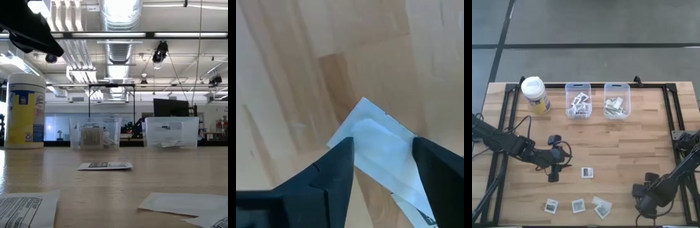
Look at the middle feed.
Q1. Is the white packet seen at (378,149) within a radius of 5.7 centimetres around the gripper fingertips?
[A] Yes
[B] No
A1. A

